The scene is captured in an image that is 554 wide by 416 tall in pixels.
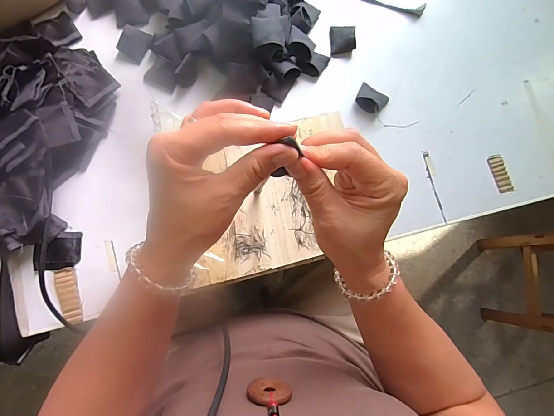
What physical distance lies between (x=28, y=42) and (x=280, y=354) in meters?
0.493

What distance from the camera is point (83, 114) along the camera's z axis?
388 mm

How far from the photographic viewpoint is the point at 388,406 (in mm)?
233

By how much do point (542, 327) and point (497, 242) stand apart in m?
0.307

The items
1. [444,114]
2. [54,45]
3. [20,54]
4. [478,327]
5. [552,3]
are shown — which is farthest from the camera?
[478,327]

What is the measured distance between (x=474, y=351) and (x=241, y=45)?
133.0 centimetres

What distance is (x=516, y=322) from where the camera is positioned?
3.443 ft

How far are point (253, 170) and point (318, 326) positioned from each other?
313mm

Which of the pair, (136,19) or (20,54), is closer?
(20,54)

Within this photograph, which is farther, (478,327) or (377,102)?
(478,327)

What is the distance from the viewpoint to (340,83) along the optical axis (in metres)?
0.461

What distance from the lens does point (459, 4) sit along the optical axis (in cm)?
52.4

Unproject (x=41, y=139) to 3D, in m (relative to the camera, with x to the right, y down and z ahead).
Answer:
(-0.287, -0.083, 0.358)

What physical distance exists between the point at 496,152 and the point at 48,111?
61.6cm

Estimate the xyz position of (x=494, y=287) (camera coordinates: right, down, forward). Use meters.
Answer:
(0.853, 0.316, 1.229)

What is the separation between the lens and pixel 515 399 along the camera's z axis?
3.632ft

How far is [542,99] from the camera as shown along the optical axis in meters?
0.498

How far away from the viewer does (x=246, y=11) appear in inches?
14.66

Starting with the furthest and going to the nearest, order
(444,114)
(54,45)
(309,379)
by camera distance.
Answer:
(444,114) > (54,45) > (309,379)

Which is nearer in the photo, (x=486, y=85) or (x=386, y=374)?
(x=386, y=374)

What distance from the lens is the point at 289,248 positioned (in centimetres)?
38.7

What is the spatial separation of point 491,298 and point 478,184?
102.0cm

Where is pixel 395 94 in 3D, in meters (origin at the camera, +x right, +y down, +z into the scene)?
(0.177, -0.171, 0.474)
